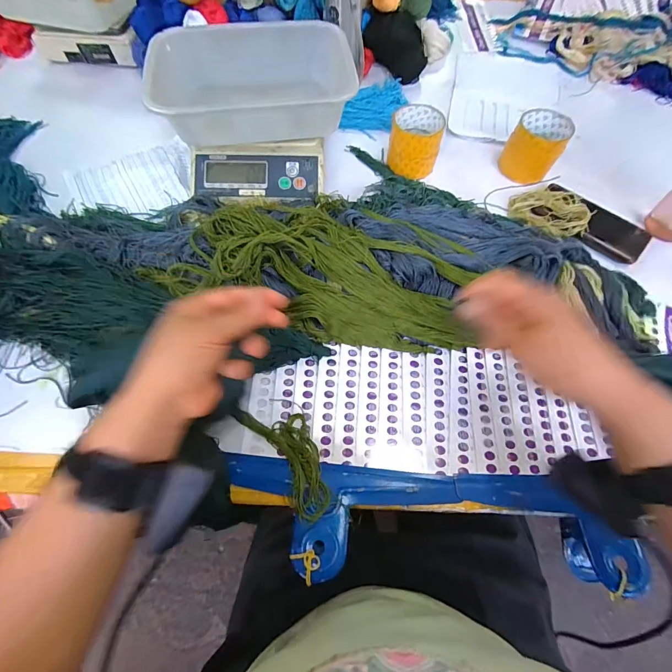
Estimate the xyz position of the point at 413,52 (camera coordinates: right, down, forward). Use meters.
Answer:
(0.156, -0.574, 0.699)

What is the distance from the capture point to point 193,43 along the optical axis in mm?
511

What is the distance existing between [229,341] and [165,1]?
782 millimetres

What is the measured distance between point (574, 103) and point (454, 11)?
1.304 feet

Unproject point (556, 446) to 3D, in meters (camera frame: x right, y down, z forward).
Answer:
(0.250, 0.126, 0.392)

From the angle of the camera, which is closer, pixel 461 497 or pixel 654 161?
pixel 461 497

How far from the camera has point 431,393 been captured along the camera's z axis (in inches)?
16.41

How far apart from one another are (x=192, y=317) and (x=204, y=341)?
0.03m

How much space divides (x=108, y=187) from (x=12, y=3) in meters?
0.41

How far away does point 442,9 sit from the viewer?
2.759 feet

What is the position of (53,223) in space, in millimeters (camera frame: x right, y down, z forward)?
(-378, -150, 462)

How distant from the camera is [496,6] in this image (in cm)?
87.1

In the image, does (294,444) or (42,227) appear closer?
(294,444)

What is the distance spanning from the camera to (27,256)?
0.44m

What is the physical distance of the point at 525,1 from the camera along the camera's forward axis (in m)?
0.87

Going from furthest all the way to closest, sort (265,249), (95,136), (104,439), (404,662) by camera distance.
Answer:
1. (95,136)
2. (265,249)
3. (104,439)
4. (404,662)

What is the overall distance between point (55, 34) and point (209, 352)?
0.83 meters

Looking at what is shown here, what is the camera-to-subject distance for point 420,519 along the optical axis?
0.48 m

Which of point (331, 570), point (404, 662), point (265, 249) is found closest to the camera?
point (404, 662)

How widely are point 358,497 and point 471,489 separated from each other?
12.1cm

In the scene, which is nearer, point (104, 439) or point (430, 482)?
point (104, 439)

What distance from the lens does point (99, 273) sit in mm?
439

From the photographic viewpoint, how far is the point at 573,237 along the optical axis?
530mm
